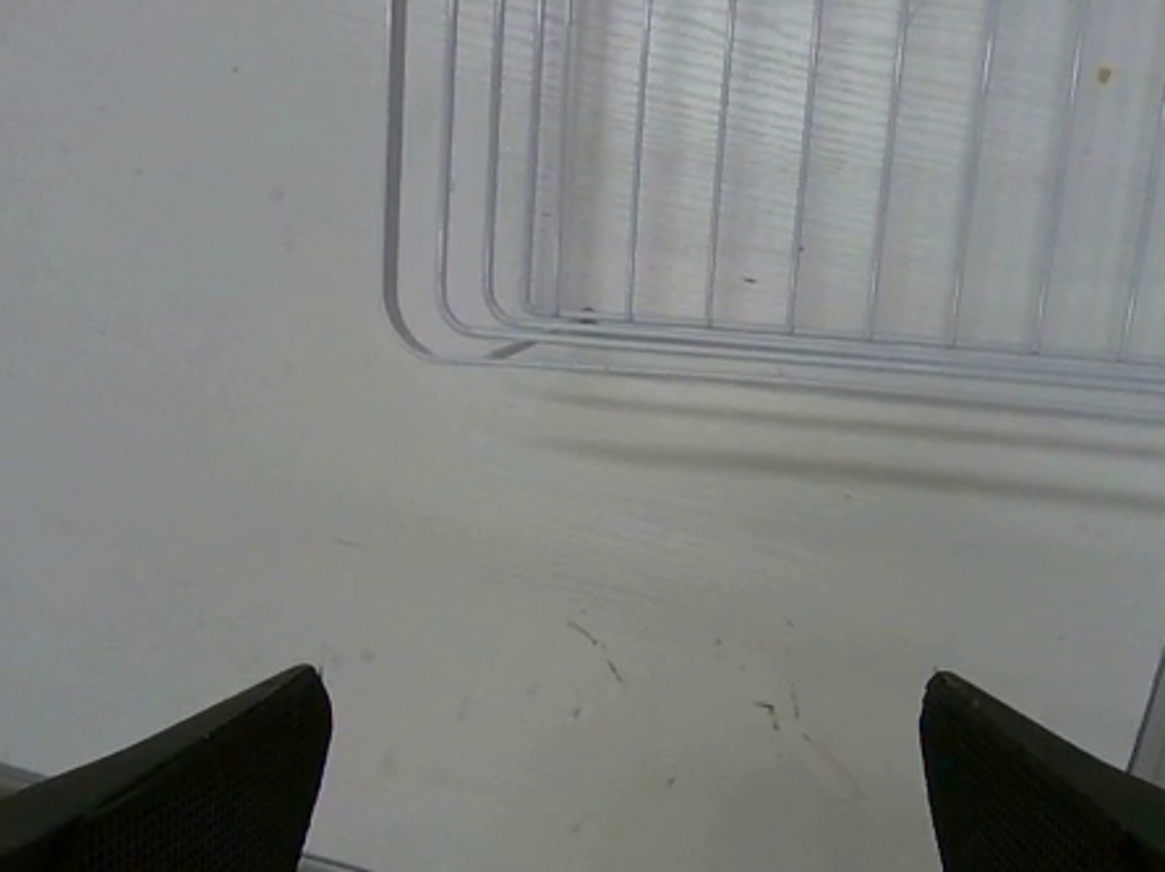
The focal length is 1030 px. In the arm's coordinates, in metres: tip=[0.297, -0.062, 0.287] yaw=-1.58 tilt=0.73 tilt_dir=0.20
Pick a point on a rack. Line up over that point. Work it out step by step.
Rack: pixel (876, 330)
Where the gripper would land: (773, 501)
Error right in the picture ≈ 0.038 m
Error up in the picture ≈ 0.068 m
Picture right, in the arm's axes = (cos(yaw), sin(yaw)) = (cos(-1.58), sin(-1.58)) = (-0.009, -1.000)
Picture up, in the arm's axes = (-sin(yaw), cos(yaw)) = (1.000, -0.009)
Move = error right × picture right + error up × picture up = 0.038 × (-0.009, -1.000) + 0.068 × (1.000, -0.009) = (0.068, -0.039) m
Target = tip + move = (0.297, -0.062) + (0.068, -0.039) = (0.365, -0.101) m
Length of the move = √(0.068² + (-0.039)²) = 0.078 m
Lined up before moving (within 0.02 m)? 0.078 ≥ 0.02, so no
